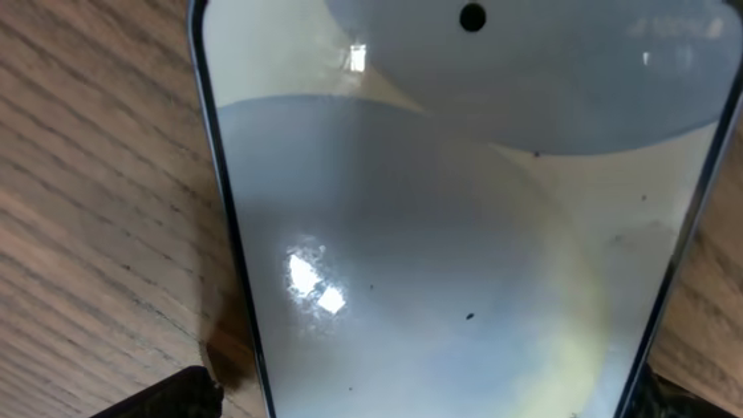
sideways move needed to align with the phone @ column 470, row 145, in centimeters? -> right by 0.8 cm
